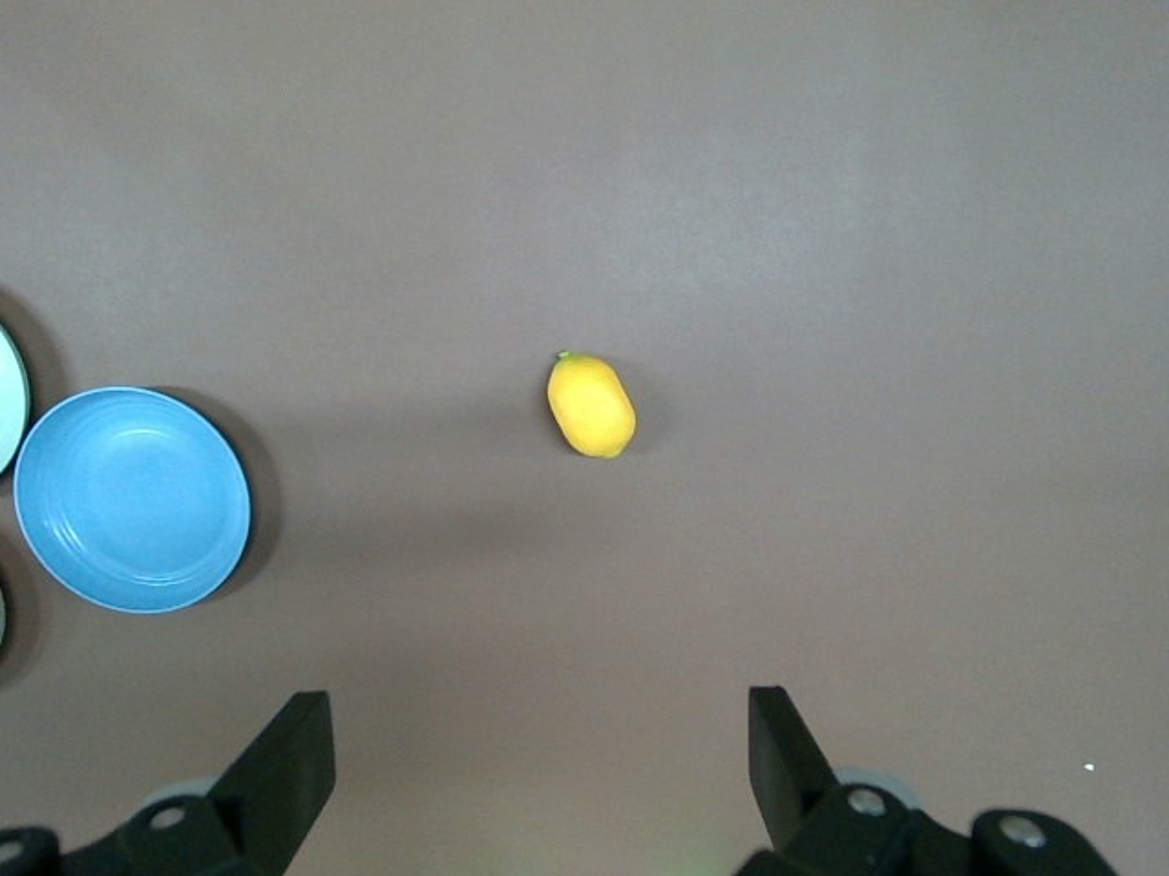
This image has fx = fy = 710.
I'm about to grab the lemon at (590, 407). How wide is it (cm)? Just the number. 5.8
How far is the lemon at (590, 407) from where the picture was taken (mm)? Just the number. 538
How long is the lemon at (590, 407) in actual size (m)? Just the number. 0.094
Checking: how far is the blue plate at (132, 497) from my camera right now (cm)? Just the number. 60.5
